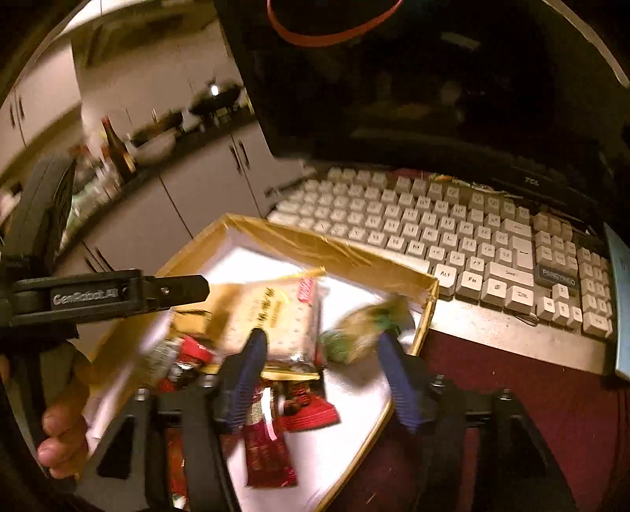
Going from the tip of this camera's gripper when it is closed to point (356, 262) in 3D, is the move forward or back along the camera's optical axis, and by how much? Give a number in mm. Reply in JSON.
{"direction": "forward", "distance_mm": 62}

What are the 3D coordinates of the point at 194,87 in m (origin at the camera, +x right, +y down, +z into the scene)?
(-0.787, -1.133, 1.033)

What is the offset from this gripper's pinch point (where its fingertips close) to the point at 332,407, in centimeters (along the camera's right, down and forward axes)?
(0.6, 4.9, 0.4)

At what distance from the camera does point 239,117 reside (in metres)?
0.969

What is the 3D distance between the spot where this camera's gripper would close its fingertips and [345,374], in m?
0.049

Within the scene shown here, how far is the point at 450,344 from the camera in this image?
6.34 inches

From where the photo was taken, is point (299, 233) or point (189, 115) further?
point (189, 115)

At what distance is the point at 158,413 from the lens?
61 mm

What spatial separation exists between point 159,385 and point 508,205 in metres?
0.373

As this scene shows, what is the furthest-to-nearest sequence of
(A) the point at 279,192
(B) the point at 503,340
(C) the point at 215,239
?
(A) the point at 279,192, (C) the point at 215,239, (B) the point at 503,340

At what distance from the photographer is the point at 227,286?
0.644 feet

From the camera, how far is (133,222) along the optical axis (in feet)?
2.226

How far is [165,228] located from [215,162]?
352 millimetres

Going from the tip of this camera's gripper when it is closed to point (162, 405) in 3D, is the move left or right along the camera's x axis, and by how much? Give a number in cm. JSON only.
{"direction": "left", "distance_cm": 5.9}

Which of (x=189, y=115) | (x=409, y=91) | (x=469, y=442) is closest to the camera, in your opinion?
(x=469, y=442)

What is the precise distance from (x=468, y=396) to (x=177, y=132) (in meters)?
1.211

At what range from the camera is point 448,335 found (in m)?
0.166

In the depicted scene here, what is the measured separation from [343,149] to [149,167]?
82.4 cm

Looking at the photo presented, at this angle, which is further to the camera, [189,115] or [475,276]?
[189,115]

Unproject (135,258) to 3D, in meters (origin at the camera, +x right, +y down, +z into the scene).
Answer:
(-0.703, -0.043, 0.719)

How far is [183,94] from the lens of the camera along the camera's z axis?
3.276 feet

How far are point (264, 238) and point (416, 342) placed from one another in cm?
17.7

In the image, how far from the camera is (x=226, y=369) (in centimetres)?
8.3

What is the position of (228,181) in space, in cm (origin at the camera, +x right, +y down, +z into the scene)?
(-42.0, -40.1, 99.7)

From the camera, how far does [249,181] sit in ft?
3.577

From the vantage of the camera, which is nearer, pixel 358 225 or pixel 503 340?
pixel 503 340

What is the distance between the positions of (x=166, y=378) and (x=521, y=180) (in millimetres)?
389
